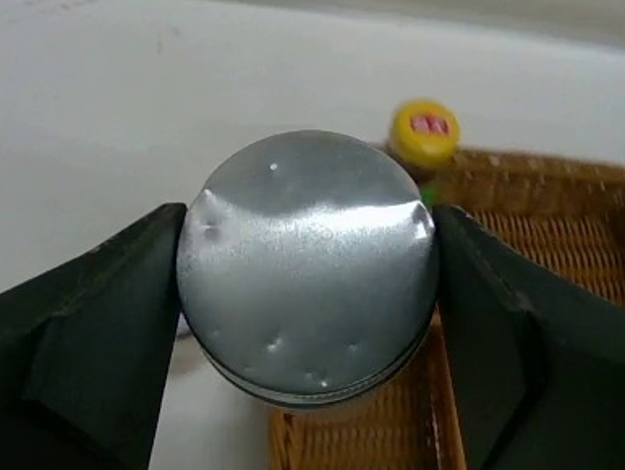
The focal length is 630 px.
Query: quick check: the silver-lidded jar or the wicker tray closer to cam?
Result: The silver-lidded jar
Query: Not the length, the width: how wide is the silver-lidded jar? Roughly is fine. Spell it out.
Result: Fifty-six millimetres
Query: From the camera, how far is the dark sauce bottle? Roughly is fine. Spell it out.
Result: Two hundred ninety-five millimetres
